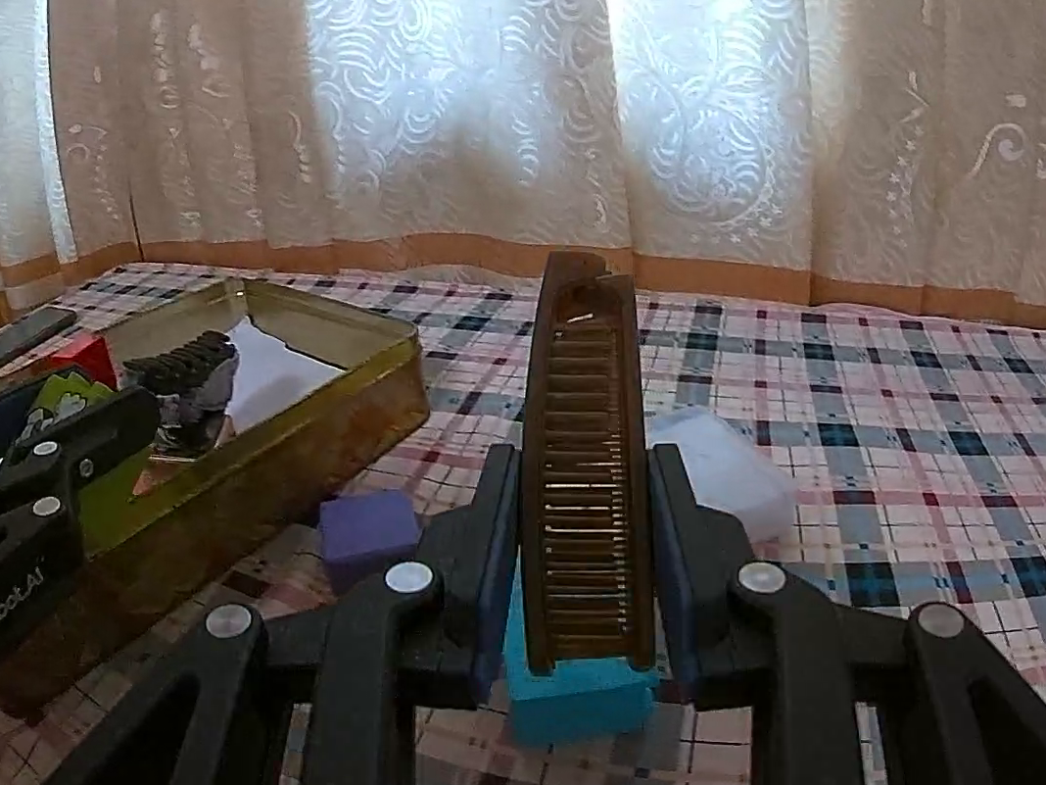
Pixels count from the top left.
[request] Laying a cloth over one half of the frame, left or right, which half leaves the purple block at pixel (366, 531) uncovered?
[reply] right
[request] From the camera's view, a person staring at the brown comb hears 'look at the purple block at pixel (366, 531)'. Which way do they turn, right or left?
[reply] left
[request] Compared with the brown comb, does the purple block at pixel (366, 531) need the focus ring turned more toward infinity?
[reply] yes
